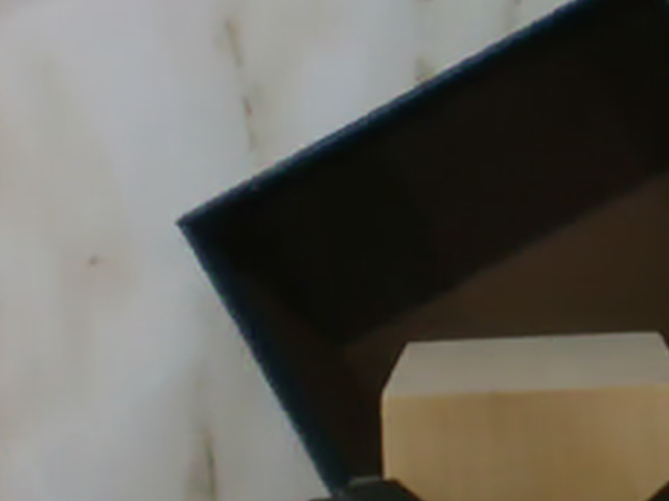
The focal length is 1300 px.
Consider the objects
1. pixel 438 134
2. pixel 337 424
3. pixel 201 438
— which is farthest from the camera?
pixel 201 438

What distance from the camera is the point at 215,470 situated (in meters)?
0.447

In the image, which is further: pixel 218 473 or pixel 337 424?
pixel 218 473

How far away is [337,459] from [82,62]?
15.4 centimetres

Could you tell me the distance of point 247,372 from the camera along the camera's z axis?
1.443 ft

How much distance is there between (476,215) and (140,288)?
0.363 feet

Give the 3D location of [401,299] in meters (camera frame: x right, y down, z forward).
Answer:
(0.021, 0.016, 0.425)

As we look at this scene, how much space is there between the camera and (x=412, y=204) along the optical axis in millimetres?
419

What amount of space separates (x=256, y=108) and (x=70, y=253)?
7.6 cm

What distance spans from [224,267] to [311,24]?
9.3cm

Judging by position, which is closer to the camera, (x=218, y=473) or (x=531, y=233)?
(x=531, y=233)

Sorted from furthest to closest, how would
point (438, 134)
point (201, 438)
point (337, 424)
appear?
point (201, 438)
point (438, 134)
point (337, 424)

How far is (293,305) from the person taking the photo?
413 millimetres

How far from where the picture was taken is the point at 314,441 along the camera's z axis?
36.4 centimetres

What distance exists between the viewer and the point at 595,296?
41.5cm

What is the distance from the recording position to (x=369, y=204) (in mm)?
421

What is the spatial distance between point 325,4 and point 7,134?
4.30 inches

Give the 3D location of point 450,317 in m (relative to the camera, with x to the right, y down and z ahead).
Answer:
(0.037, 0.022, 0.423)

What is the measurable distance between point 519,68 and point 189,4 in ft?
0.349

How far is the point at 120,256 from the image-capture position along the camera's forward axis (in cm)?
44.0

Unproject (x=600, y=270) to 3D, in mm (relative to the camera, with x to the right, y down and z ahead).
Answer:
(84, 7, 413)

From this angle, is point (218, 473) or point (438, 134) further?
point (218, 473)

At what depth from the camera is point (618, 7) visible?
15.52 inches
